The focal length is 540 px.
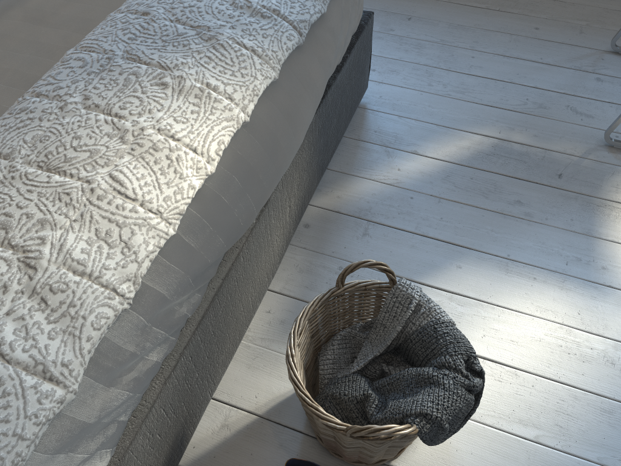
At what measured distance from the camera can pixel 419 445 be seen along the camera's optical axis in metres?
1.16

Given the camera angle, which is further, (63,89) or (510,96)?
(510,96)

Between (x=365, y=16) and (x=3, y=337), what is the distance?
1.35 meters

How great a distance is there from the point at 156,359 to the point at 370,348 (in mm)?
431

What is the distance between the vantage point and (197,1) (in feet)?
3.71

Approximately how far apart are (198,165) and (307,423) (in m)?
0.63

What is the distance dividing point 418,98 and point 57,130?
1.31m

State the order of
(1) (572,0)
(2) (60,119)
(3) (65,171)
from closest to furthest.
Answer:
1. (3) (65,171)
2. (2) (60,119)
3. (1) (572,0)

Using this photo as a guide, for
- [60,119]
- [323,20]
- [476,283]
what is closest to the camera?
[60,119]

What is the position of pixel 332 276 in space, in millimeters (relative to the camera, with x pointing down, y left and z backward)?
(90, -59, -1427)

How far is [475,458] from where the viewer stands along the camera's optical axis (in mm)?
1143

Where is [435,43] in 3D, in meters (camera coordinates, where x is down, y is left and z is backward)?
(-0.77, -0.48, -2.08)

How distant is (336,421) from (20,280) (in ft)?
1.74

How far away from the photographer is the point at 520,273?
1.43 metres

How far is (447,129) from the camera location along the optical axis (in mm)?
1780

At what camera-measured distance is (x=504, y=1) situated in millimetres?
2265

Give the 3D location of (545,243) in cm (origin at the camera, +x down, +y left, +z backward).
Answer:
(0, -65, -149)

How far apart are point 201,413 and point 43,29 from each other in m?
0.89

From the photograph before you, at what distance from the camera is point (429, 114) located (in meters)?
1.83

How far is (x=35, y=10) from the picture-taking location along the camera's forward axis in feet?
3.99

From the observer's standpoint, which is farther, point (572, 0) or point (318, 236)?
point (572, 0)

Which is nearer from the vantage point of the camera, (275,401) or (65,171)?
(65,171)

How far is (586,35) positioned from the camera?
2.10m
